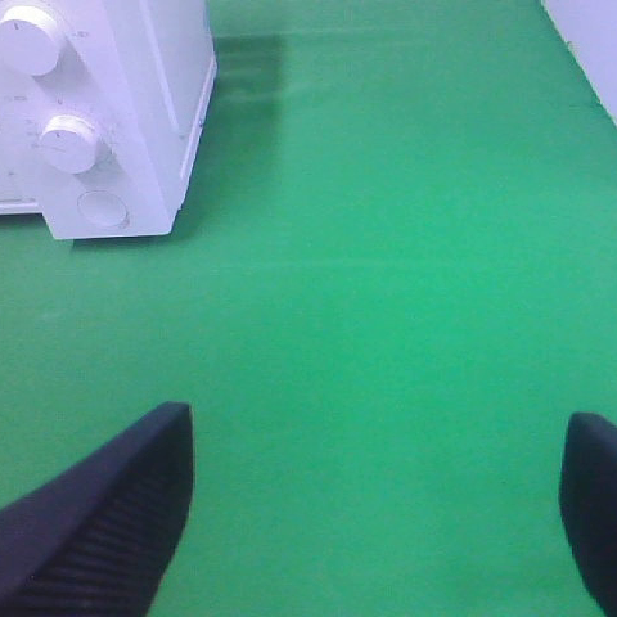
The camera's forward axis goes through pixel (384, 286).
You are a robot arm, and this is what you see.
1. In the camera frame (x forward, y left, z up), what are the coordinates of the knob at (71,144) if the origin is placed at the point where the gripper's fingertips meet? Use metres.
(0.320, 0.213, 0.126)
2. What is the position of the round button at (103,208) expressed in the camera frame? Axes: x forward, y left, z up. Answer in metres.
(0.498, 0.217, 0.058)
